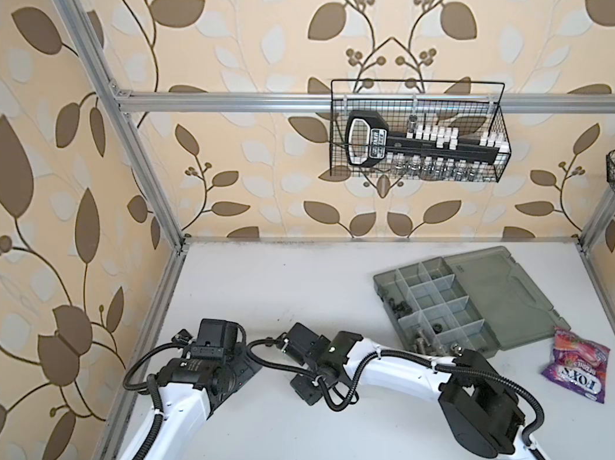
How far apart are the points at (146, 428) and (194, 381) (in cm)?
8.3
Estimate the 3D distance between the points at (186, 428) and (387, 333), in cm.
59.9
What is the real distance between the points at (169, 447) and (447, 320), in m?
0.714
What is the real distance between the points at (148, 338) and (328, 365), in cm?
63.0
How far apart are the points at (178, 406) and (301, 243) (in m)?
0.749
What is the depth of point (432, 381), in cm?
58.6
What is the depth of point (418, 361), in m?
0.610
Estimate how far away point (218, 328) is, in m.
0.656
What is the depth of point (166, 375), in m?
0.576
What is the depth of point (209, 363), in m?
0.597
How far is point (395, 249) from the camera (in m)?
1.214
